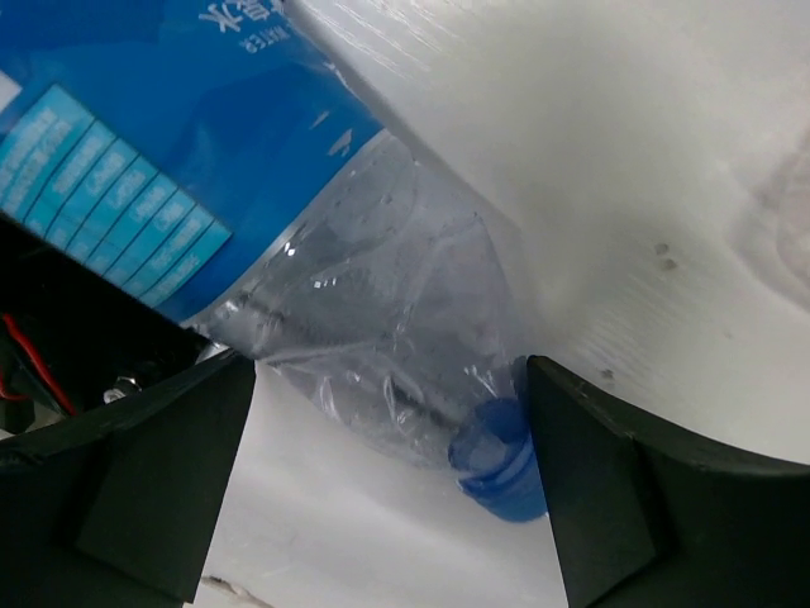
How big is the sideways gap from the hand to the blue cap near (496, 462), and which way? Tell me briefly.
Just about 3.3 centimetres to the right.

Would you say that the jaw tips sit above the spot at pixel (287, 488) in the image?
Yes.

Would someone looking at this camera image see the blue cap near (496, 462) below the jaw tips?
Yes.

